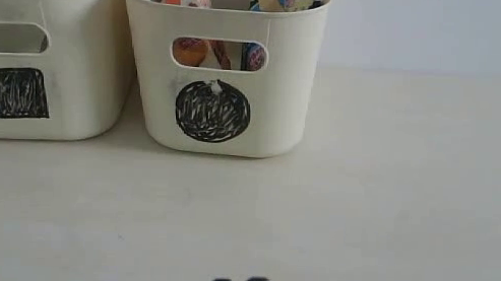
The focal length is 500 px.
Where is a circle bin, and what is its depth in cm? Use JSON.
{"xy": [269, 98], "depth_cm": 43.4}
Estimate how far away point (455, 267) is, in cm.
37.2
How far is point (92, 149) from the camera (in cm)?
47.9
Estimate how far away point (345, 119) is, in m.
0.55
